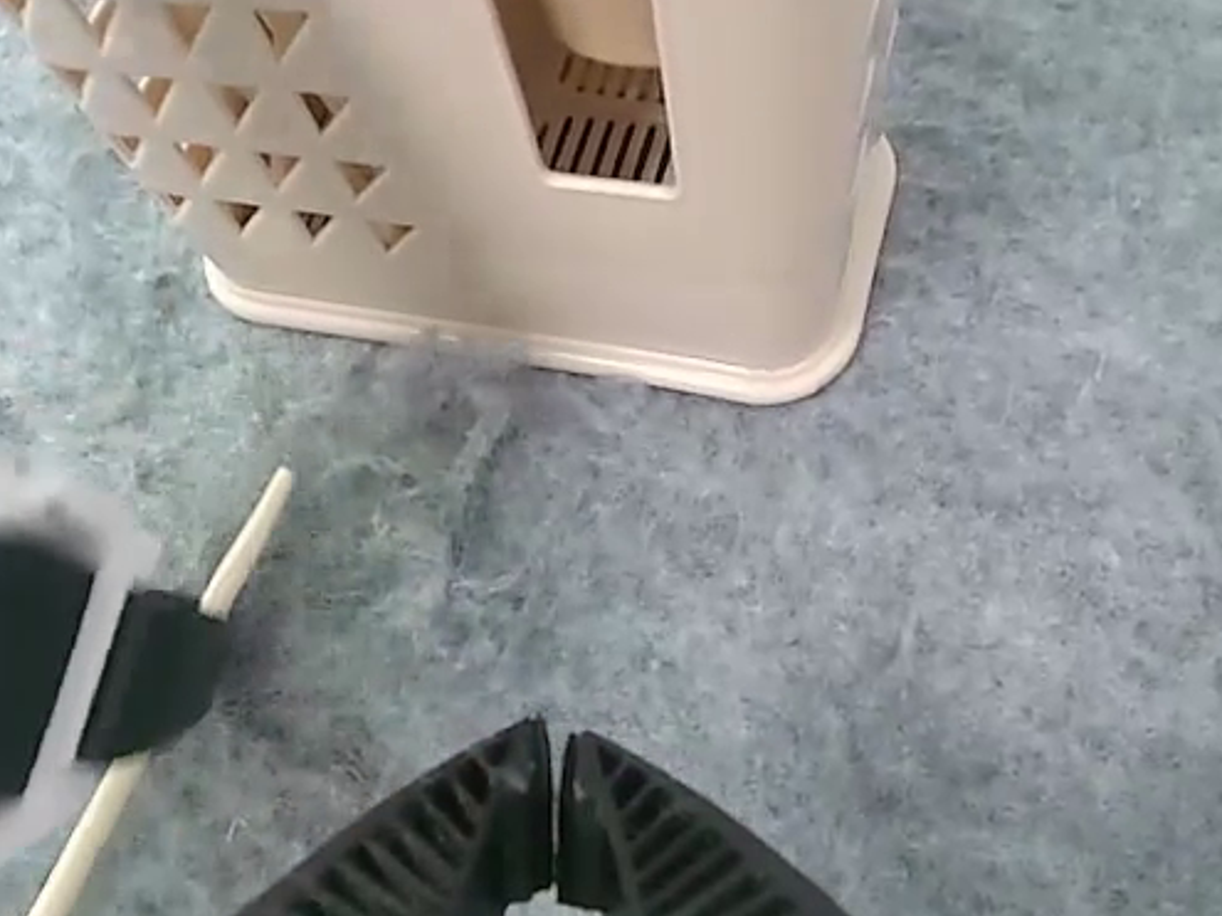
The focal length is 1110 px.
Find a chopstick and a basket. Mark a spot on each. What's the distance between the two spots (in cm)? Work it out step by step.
Chopstick: at (67, 870), depth ≈ 19.7 cm
Basket: at (561, 225), depth ≈ 17.9 cm
Difference across the image ≈ 13.9 cm
Depth difference = 19.7 - 17.9 = 1.8 cm
Distance = sqrt(difference across the image^2 + depth difference^2) = sqrt(13.9^2 + 1.8^2) = 14.0 cm
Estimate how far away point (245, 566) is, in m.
0.212
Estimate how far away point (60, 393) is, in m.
0.235
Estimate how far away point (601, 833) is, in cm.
11.3
